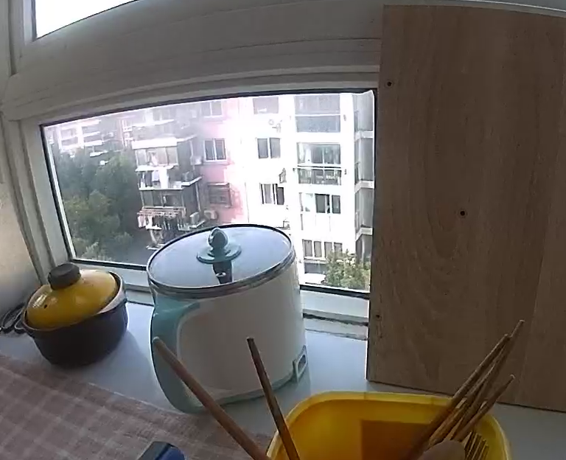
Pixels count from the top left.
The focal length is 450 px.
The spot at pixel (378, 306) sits 47.6 centimeters from the camera.
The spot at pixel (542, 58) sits 34.8 centimeters from the camera.
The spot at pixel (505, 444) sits 22.1 centimeters from the camera.
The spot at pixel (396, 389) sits 48.2 centimeters from the camera.
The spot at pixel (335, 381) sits 50.7 centimeters from the camera.
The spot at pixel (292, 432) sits 27.5 centimeters from the camera.
